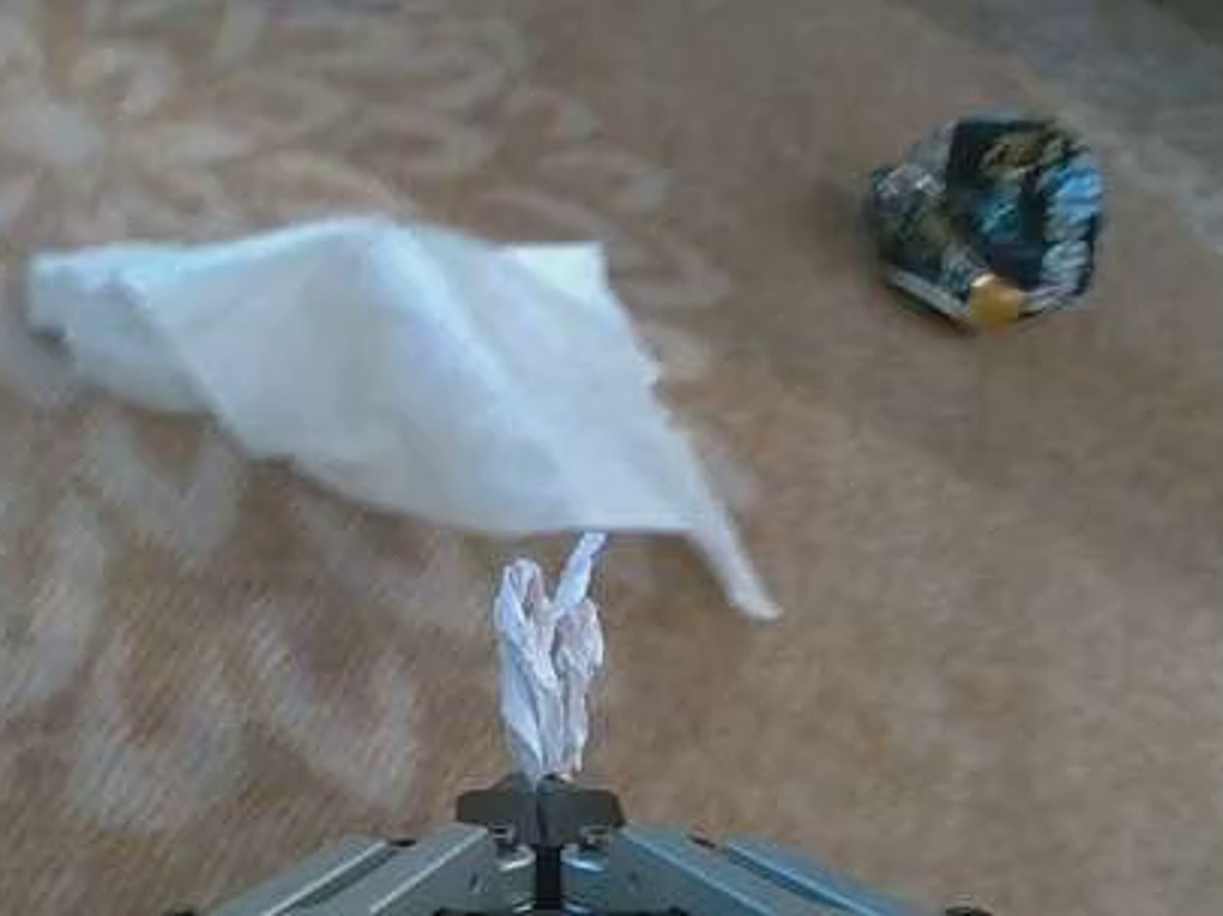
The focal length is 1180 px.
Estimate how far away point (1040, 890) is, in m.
0.30
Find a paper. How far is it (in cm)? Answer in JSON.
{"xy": [459, 381], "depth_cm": 26.9}
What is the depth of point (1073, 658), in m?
0.36
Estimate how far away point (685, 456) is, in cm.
34.9
